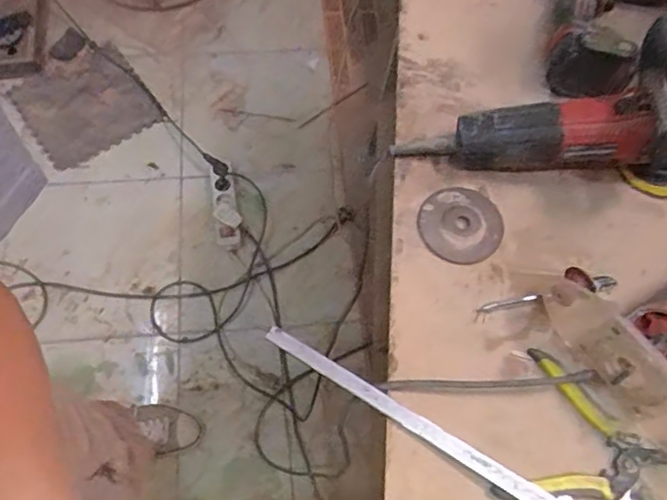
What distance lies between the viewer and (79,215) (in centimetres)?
143.5

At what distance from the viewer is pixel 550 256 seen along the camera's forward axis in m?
0.631

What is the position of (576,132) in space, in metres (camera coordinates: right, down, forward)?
(0.241, -0.117, 0.597)

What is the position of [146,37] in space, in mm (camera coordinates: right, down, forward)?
(-529, -600, 1667)

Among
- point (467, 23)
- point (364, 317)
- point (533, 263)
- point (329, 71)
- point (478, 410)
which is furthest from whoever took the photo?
point (329, 71)

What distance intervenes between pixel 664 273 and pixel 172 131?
118.1 centimetres

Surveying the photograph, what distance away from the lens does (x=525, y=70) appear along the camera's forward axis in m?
0.752

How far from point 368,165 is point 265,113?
13.26 inches

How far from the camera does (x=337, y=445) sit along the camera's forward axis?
1.200 metres

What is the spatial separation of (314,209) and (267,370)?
394 mm

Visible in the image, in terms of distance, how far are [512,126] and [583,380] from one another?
0.850 ft

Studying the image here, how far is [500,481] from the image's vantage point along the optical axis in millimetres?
517

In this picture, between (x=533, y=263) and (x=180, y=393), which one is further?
(x=180, y=393)

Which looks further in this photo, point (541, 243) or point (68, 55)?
point (68, 55)

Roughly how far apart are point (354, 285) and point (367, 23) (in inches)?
33.11

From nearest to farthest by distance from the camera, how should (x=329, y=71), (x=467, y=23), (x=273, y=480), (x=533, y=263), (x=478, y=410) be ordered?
(x=478, y=410) < (x=533, y=263) < (x=467, y=23) < (x=273, y=480) < (x=329, y=71)

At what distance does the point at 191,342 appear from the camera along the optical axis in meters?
1.286

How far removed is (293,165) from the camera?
149.3 centimetres

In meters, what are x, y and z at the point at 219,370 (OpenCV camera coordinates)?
(-0.243, 0.257, 1.262)

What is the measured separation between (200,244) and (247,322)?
217mm

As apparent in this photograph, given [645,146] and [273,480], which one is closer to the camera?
[645,146]

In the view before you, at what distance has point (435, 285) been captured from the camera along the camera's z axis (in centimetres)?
61.1

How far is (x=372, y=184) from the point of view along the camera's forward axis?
1.424m
